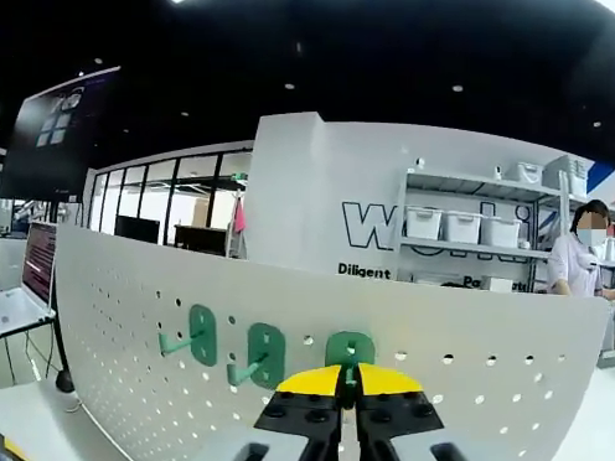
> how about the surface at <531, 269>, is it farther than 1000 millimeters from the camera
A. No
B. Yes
B.
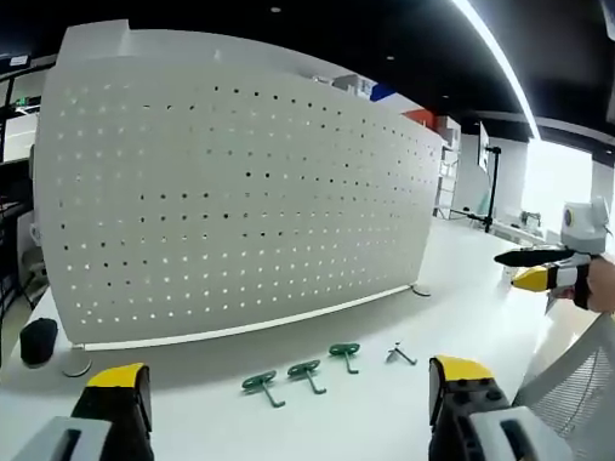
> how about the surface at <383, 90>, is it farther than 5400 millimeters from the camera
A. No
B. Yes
A.
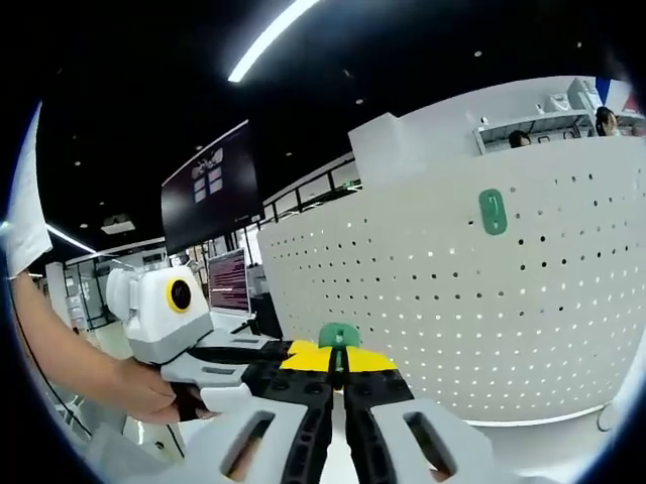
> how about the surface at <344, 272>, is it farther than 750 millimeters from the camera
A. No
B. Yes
A.
